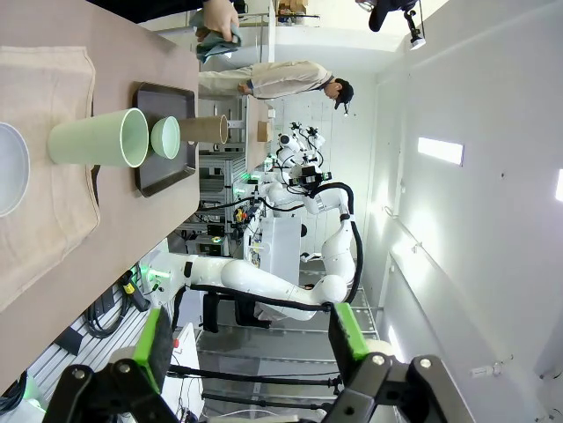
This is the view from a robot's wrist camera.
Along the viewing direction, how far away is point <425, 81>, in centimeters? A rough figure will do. approx. 300 centimeters
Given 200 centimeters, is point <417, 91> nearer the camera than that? no
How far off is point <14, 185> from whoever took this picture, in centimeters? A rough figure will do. approx. 32 centimeters
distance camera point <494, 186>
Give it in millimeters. approx. 1870 millimeters
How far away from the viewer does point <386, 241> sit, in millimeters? approx. 4401 millimeters
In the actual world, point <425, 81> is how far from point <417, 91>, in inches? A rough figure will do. approx. 9 inches
